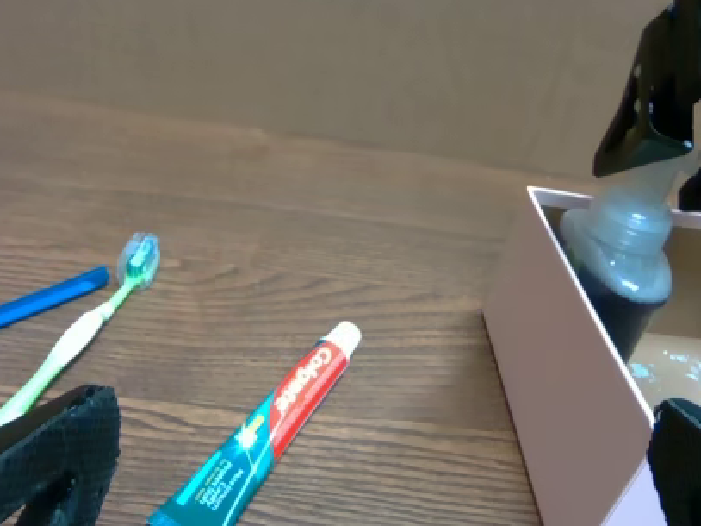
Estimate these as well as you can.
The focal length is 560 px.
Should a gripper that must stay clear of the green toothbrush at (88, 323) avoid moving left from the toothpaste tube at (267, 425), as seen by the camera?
yes
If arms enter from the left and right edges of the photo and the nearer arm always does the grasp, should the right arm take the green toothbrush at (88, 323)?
no
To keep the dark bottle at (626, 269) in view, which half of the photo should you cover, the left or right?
left
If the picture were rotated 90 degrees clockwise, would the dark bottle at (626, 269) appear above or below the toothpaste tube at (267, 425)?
below
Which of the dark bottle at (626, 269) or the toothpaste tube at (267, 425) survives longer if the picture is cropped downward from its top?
the toothpaste tube
